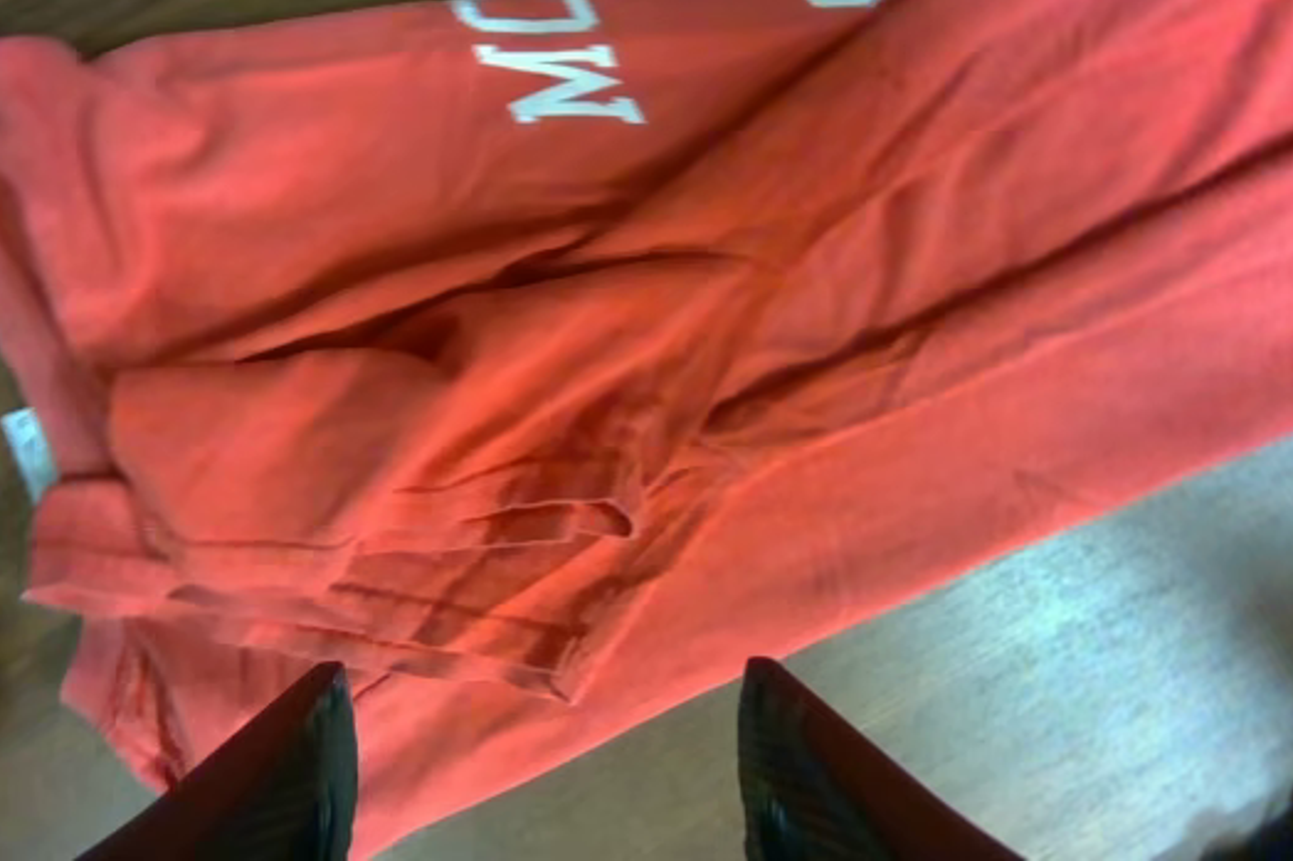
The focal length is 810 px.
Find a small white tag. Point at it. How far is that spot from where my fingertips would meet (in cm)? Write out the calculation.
Where the fingertips would meet: pixel (545, 701), depth ≈ 9.5 cm
Small white tag: pixel (20, 428), depth ≈ 25.6 cm
Forward = object depth − fingertip depth = 25.6 − 9.5 = 16.1 cm
Right of the fingertips ≈ -17.1 cm
Down from the fingertips ≈ -3.1 cm
Distance = √(forward² + right² + down²) = √(16.1² + (-17.1)² + (-3.1)²) = 23.7 cm
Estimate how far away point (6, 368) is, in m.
0.25
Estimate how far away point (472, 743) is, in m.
0.28
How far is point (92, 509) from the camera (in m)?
0.25
